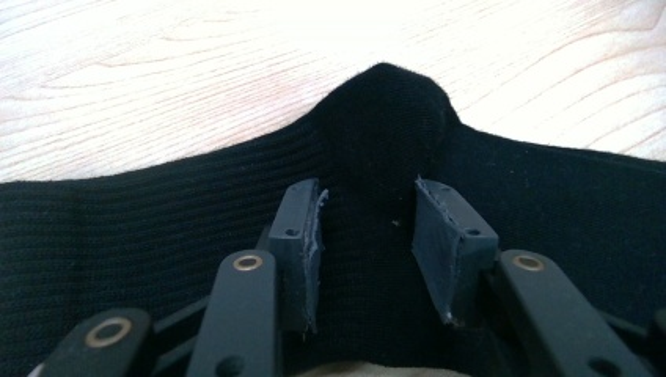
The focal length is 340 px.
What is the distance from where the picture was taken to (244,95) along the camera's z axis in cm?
13.9

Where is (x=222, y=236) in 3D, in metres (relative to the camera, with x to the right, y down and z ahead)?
(-0.031, 0.013, 0.094)

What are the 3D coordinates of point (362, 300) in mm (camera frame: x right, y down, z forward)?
(7, 29, 89)

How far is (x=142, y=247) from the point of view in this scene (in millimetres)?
92

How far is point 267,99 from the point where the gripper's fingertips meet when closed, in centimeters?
6.2

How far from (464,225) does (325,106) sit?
58mm

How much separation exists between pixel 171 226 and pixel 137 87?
0.080 meters

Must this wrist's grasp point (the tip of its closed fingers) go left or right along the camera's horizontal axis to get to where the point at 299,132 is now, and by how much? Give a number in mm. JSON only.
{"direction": "left", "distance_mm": 20}

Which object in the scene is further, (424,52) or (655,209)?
(424,52)

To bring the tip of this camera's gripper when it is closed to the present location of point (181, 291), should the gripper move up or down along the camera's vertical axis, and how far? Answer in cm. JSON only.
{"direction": "down", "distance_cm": 2.0}

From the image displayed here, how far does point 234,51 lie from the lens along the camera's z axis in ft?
0.489

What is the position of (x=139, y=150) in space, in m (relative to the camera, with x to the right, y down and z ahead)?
(-0.074, -0.015, 0.129)

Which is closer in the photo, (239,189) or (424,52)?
(239,189)

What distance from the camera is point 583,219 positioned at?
0.098 meters

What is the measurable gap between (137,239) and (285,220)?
0.045 m

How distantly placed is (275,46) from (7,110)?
0.366 feet

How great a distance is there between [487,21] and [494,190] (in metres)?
0.098

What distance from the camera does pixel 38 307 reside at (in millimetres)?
85

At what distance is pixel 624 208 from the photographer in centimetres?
9.8

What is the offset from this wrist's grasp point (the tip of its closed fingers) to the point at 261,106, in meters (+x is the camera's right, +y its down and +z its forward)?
(-0.038, -0.041, 0.024)

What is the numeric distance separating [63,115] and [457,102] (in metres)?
0.159

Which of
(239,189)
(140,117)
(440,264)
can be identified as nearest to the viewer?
(440,264)

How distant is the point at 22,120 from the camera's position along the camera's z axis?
135 millimetres

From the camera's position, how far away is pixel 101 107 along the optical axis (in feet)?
0.450

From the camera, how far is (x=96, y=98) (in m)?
0.139

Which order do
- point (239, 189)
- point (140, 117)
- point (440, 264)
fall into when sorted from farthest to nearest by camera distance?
1. point (140, 117)
2. point (239, 189)
3. point (440, 264)
